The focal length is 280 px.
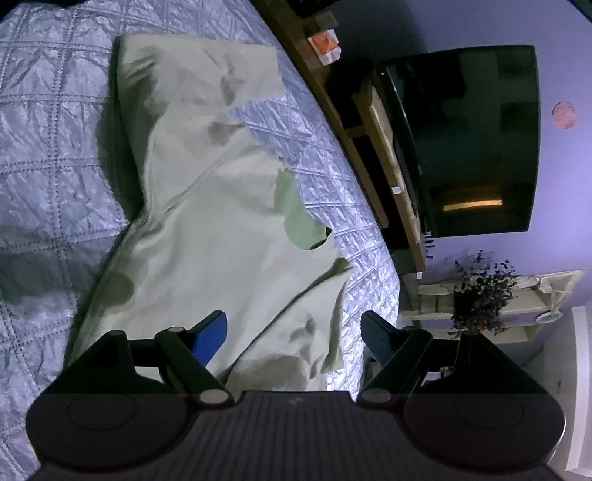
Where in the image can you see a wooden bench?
(374, 148)

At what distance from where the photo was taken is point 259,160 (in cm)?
28.6

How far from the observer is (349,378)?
470mm

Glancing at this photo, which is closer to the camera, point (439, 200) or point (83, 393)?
point (83, 393)

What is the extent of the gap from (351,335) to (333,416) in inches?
18.36

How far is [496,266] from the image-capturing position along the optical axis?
2023mm

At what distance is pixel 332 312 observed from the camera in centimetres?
39.5

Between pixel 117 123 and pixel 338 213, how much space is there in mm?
382

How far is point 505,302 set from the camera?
6.191 feet

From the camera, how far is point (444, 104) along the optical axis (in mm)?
858

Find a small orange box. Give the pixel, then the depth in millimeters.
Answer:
[326,41], 780 millimeters

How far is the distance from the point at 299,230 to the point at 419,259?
1408mm

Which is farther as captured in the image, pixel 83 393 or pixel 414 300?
pixel 414 300

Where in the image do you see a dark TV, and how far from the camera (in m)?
(466, 141), 0.959 m

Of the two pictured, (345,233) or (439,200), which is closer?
(345,233)

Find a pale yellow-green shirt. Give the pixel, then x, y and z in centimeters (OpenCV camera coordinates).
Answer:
[207,221], at (-7.4, -2.5, 22.6)

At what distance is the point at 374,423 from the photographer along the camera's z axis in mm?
48

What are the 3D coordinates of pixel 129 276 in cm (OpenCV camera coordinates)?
(-11.1, 1.8, 16.1)

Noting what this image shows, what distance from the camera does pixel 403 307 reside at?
2223 millimetres

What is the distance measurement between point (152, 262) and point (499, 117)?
1.252 metres

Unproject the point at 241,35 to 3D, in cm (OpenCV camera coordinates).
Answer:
(-7.0, -28.3, 27.6)

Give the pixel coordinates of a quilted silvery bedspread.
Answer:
(47, 148)

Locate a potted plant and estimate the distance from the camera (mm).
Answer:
(481, 296), 1939 mm
